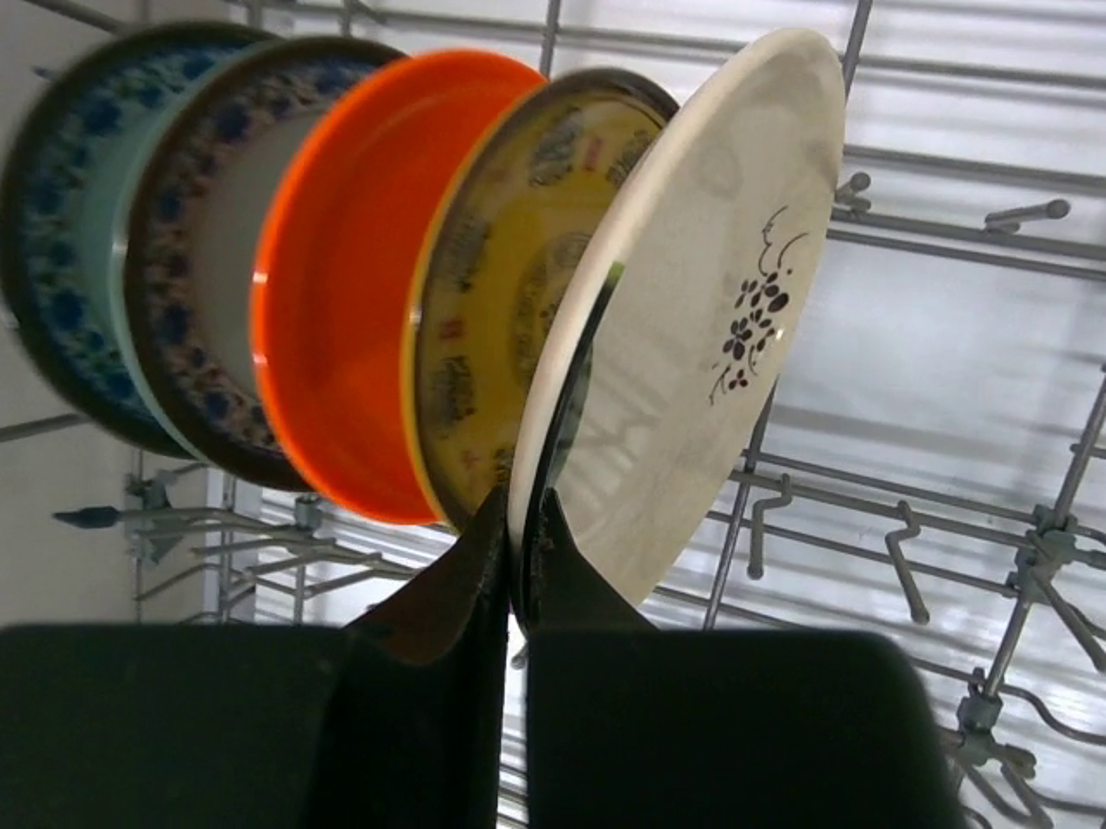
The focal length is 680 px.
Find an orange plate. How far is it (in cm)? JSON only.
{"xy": [363, 189], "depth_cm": 18.4}
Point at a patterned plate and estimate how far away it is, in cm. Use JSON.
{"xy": [185, 240], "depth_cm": 19.5}
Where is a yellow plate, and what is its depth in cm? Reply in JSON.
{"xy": [531, 194], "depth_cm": 18.9}
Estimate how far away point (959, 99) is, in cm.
24.8
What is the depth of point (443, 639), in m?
0.070
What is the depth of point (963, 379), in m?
0.267
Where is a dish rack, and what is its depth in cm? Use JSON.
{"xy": [317, 551], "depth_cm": 33.2}
